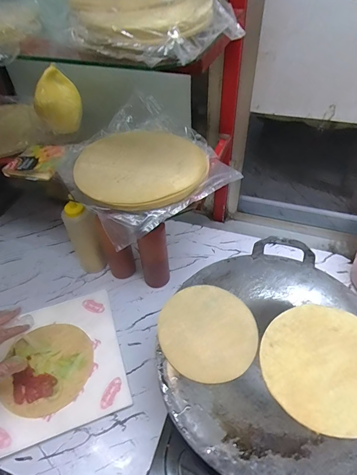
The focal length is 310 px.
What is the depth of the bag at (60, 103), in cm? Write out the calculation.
Endpoints: (56, 67), (56, 134)
Real size ≈ 14.1 cm
Size in the image = 134 - 67 = 67 px
Distance from the camera = focal length · real size / size in the image = 310 · 14.1 / 67 = 65.2 cm
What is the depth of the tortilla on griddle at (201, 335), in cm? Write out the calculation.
Endpoints: (156, 335), (258, 335)
Real size ≈ 16.0 cm
Size in the image = 258 - 156 = 102 px
Distance from the camera = focal length · real size / size in the image = 310 · 16.0 / 102 = 48.6 cm
